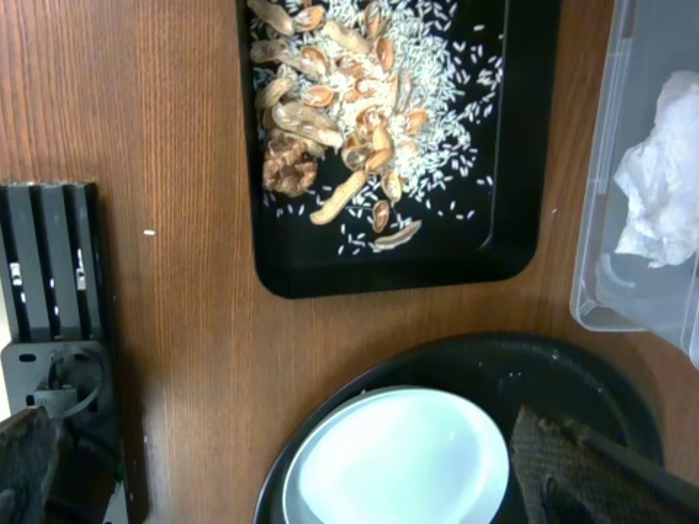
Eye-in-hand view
How far should I advance the hand so its fingertips are level with the shallow black tray located at (501, 370)? Tell me briefly.
Answer:
230 millimeters.
